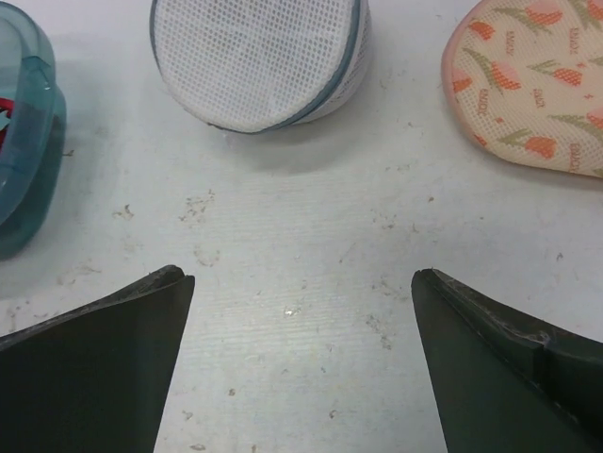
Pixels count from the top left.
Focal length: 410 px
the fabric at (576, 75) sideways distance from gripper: right 22.2 centimeters
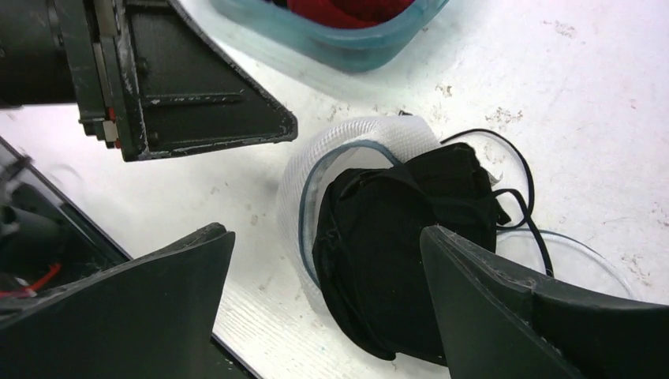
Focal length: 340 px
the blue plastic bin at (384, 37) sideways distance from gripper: right 5.4 centimeters
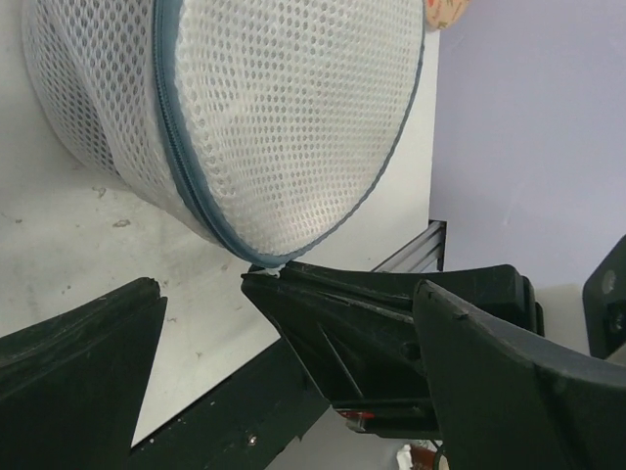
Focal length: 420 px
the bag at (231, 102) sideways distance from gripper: left 1.8 centimeters
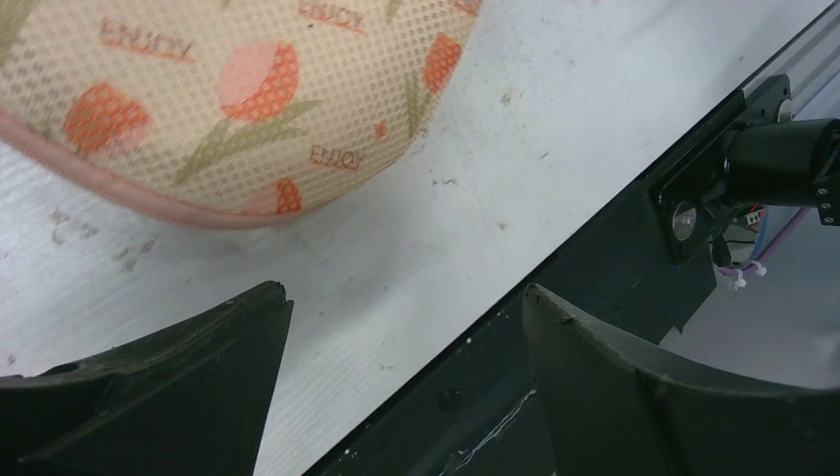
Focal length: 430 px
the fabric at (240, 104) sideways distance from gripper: left 5.0 centimeters
